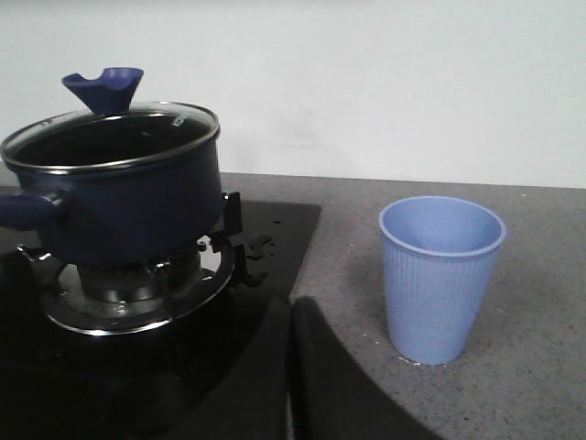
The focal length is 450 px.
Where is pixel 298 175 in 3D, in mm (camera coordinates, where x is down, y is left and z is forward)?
(-51, -3, 649)

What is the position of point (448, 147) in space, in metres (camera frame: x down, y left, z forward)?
(-0.083, -0.198, 0.588)

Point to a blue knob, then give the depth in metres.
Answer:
(103, 89), 0.342 metres

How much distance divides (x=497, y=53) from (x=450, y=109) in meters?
0.079

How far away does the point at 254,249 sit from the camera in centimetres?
46.8

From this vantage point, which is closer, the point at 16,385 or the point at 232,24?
the point at 16,385

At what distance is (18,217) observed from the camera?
0.917 ft

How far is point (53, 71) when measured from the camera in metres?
0.630

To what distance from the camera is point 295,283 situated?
0.419 metres

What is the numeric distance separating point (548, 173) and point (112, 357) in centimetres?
54.2

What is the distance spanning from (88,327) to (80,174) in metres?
0.133

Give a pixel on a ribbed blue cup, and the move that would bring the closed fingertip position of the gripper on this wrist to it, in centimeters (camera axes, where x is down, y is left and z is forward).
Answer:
(439, 276), offset (0.9, -8.7, 15.9)

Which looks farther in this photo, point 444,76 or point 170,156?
point 444,76

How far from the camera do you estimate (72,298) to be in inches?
15.22

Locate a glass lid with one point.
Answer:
(111, 137)

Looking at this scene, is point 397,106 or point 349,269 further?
point 397,106

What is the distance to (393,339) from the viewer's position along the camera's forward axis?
0.340 meters

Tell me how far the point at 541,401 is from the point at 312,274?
210 millimetres

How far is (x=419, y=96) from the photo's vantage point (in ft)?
1.850

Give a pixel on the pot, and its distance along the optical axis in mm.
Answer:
(129, 211), 325 mm

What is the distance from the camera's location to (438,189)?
0.588m
